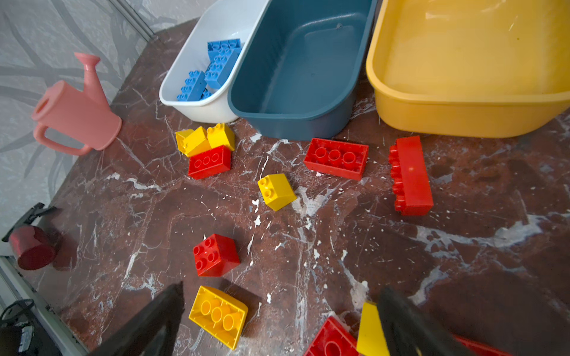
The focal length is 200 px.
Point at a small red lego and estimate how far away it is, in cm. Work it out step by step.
Pixel: (216, 258)
Endpoints: (195, 261), (235, 249)
Apparent span = √((235 - 195)² + (261 - 249)²) = 42 px
Physical span ≈ 4.6 cm
Depth = focal length × physical span / apparent span = 200 × 4.6 / 42 = 21.9 cm
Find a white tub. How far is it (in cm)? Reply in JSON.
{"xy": [230, 19], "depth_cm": 41.5}
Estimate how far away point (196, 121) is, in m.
0.369
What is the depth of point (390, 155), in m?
0.206
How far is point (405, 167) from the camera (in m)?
0.182
